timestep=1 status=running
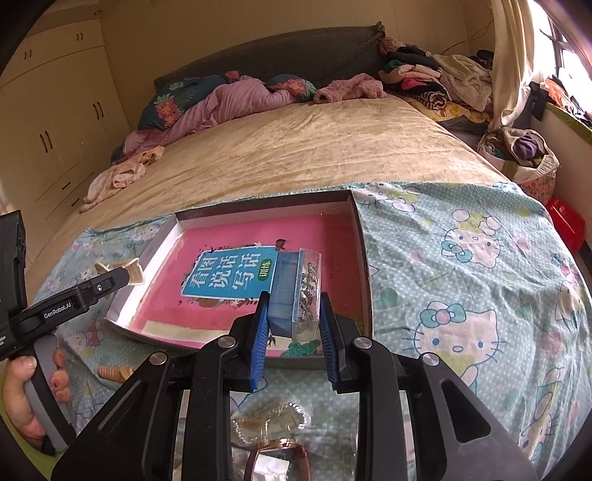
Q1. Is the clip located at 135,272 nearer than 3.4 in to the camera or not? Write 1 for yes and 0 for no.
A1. 0

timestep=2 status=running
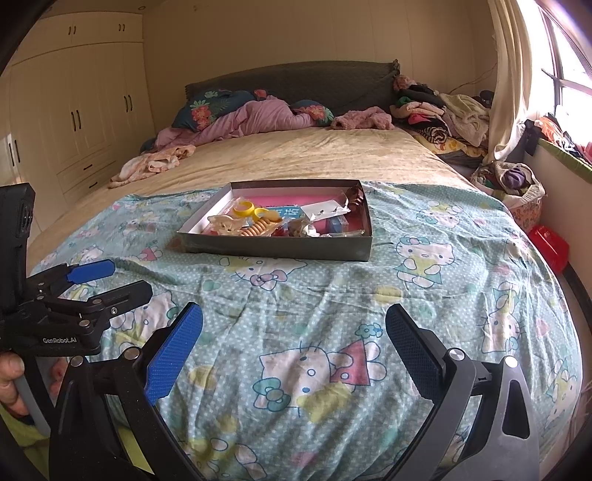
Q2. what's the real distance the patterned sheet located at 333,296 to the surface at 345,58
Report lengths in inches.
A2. That's roughly 92.3 in.

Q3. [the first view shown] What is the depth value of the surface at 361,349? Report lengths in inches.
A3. It's 2.7 in away.

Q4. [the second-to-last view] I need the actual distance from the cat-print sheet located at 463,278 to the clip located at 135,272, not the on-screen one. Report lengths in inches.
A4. About 13.6 in apart.

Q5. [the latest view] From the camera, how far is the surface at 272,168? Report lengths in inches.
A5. Around 27.4 in.

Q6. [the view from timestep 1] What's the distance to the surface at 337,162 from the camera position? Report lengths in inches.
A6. Estimated at 18.6 in.

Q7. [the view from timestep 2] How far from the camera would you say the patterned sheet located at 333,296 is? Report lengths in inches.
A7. Looks like 10.3 in.

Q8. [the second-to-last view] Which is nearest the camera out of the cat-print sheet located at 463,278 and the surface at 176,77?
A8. Going with the cat-print sheet located at 463,278.

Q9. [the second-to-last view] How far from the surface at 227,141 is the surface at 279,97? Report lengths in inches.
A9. Just about 24.6 in.

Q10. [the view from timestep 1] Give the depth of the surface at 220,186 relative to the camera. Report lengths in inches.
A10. Its depth is about 19.0 in.

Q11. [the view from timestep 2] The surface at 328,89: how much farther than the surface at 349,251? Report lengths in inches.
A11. Around 52.9 in, I think.

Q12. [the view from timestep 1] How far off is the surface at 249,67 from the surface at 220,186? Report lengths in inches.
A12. Straight line: 62.4 in.

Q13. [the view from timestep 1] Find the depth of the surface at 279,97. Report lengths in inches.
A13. 46.3 in.

